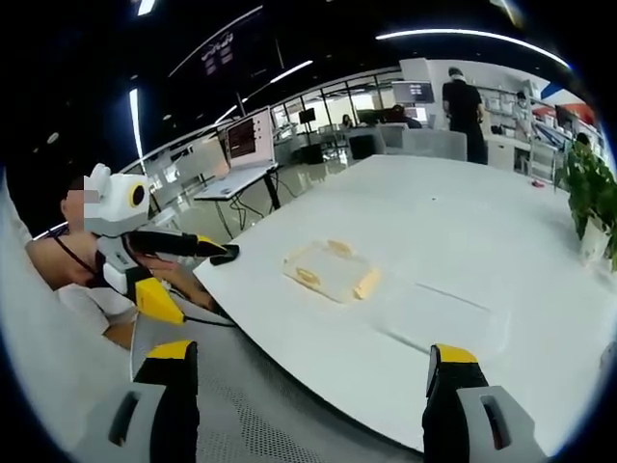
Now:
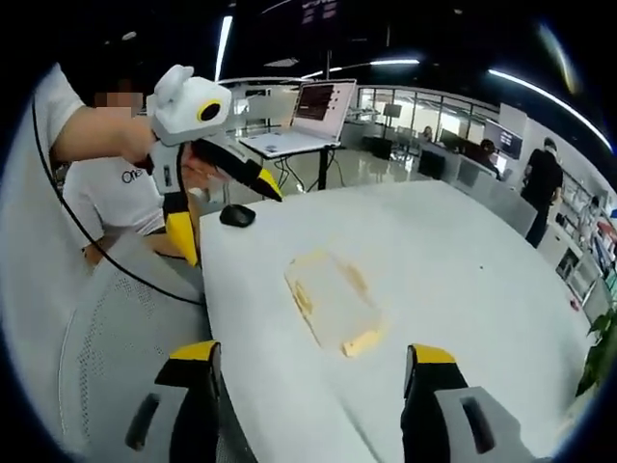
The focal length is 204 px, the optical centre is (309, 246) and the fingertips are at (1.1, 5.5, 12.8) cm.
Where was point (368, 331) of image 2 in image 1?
[367, 274]
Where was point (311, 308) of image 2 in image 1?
[318, 279]
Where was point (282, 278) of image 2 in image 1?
[283, 275]
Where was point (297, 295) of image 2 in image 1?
[302, 278]
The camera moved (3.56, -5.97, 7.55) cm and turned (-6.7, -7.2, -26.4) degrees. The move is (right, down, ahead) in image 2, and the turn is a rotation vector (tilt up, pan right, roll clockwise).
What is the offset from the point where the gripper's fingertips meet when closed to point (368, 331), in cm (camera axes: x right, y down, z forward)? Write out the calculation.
Same point in image 1: (367, 274)
Lens distortion: too large to triangulate
Depth by eye: about 26.9 cm
Right of the camera: about 8.6 cm
Down from the camera: about 12.4 cm
Offset = (right, down, depth) - fingertips = (8.6, 12.4, 26.9) - (1.1, 5.5, 12.8) = (7.5, 6.9, 14.1) cm
If I closed now, would that point be between the fingertips? no
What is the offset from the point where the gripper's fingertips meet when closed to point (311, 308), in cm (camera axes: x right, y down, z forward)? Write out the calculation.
Same point in image 1: (318, 279)
Lens distortion: small
Without the rotation = (318, 279) rotated by (6.7, 7.2, 26.4) degrees = (333, 262)
Shift in y = 262 - 308 = -46 px
Pixels from centre = 262 - 246 = 16 px
Depth = (focal length * move down - pixels from centre * move ahead) / shift = (204 * (-5.97) - 16 * 7.55) / (-46) = (-1217.88 - 120.8) / (-46) = -1338.68 / (-46) = 29.1 cm
Right of the camera: about 0.3 cm
Down from the camera: about 9.1 cm
Offset = (right, down, depth) - fingertips = (0.3, 9.1, 29.1) - (1.1, 5.5, 12.8) = (-0.8, 3.6, 16.3) cm
If I closed now, would that point be between the fingertips? no
